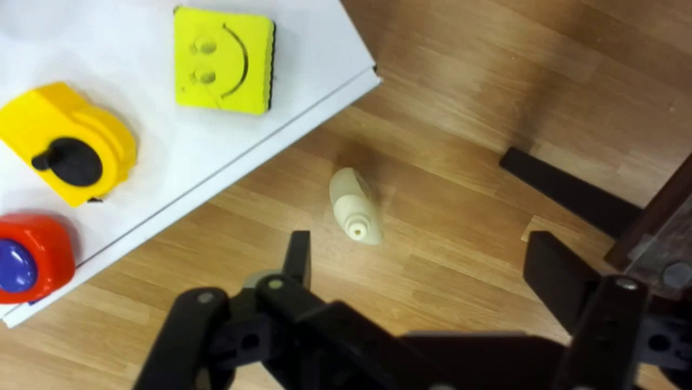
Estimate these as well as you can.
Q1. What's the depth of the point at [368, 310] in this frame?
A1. 40.7 cm

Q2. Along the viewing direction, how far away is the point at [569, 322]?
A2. 13.2 cm

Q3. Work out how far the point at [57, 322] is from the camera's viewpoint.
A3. 41.8 cm

